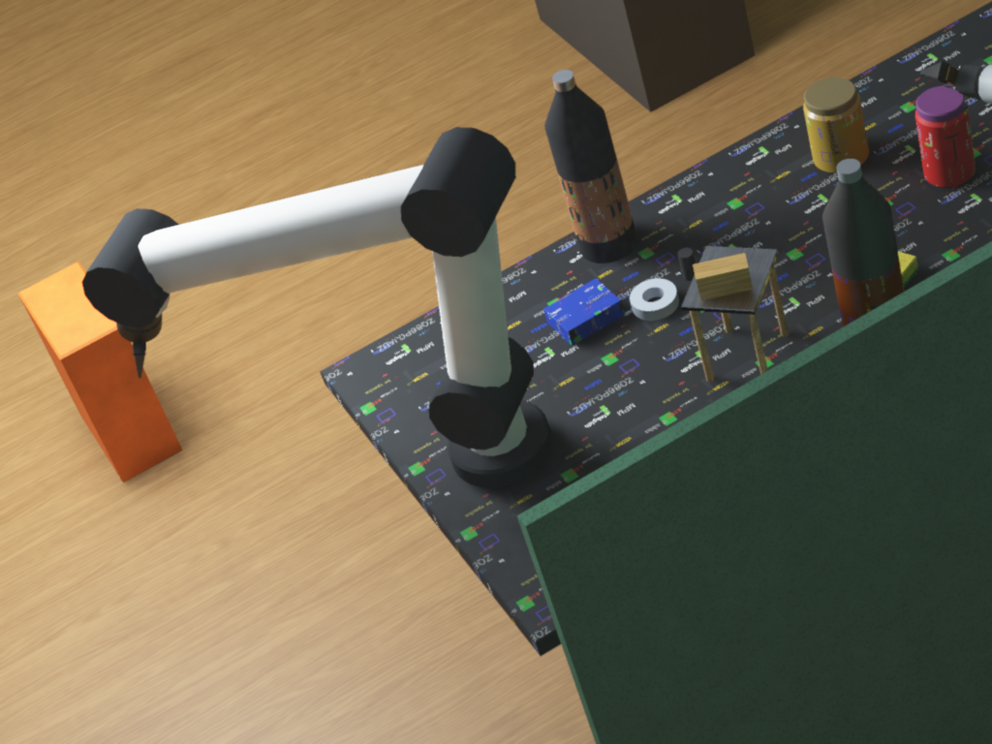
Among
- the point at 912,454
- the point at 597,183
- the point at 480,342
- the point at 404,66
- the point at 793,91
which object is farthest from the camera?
the point at 404,66

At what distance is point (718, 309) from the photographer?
116.65 inches

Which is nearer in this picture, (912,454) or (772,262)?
(912,454)

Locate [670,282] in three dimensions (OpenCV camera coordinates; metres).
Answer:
(0.250, -0.128, 3.218)

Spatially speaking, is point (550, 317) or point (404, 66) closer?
point (550, 317)

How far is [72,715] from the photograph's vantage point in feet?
12.343

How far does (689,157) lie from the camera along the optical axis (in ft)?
14.574

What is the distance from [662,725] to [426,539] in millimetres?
1168

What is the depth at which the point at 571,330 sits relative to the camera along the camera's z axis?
3.183 metres

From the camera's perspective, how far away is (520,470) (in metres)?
3.012

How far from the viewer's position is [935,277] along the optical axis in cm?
257.6

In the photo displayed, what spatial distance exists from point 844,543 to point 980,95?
2.177 ft

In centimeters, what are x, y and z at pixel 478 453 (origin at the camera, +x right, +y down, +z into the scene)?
(-2.4, 11.0, 303.6)

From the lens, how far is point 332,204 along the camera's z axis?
279.4 centimetres

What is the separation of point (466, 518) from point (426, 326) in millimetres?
406

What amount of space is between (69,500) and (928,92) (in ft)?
5.930

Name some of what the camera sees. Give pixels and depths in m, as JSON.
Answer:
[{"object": "cylinder", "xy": [687, 263], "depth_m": 3.217}, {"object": "jar", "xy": [835, 123], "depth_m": 3.263}]

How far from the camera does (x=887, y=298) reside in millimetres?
2948
